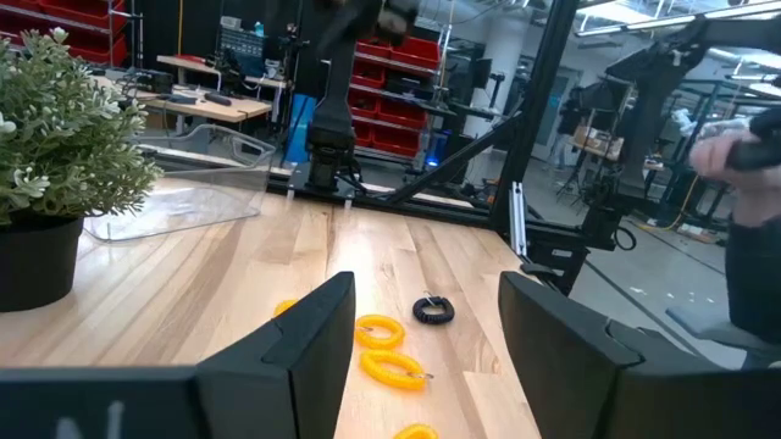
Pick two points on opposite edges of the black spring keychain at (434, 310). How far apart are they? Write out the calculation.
Actual size ≈ 4.5 cm
Edges: (416, 304), (452, 317)
Size in pixels = sqrt((452 - 416)^2 + (317 - 304)^2) = 38 px
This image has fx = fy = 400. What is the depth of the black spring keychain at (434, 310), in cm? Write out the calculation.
Depth = focal length * actual size / size in pixels = 400 * 4.5 / 38 = 47.4 cm
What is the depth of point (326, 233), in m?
0.62
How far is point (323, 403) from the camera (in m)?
0.08
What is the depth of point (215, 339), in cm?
34.9
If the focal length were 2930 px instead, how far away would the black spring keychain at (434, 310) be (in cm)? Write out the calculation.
Depth = focal length * actual size / size in pixels = 2930 * 4.5 / 38 = 347.0 cm
